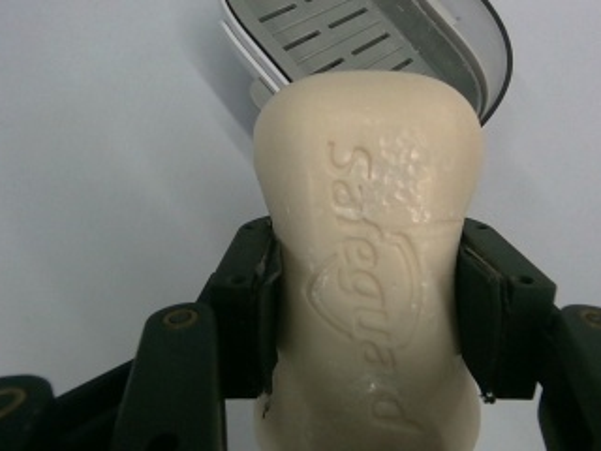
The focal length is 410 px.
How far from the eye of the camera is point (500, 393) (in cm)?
6.8

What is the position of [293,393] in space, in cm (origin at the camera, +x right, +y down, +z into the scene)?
(-0.1, 3.1, 7.5)

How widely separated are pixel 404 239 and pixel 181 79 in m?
0.177

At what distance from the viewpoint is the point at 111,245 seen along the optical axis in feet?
0.644

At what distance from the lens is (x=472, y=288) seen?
2.92 inches

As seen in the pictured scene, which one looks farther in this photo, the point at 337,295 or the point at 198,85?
the point at 198,85

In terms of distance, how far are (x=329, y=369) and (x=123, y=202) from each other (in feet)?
0.527

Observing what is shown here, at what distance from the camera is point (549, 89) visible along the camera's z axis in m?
0.218

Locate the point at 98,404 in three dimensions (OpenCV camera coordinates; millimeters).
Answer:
(-30, 27, 63)

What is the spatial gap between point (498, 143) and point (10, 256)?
24.6cm

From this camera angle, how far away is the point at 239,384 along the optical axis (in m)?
0.072

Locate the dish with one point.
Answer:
(372, 44)

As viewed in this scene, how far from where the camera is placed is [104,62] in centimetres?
21.0

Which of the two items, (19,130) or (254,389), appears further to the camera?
(19,130)

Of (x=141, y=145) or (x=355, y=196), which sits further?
(x=141, y=145)

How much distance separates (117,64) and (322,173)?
0.183m

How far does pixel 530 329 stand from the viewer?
0.066 meters

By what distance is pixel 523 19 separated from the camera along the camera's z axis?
22.4 cm
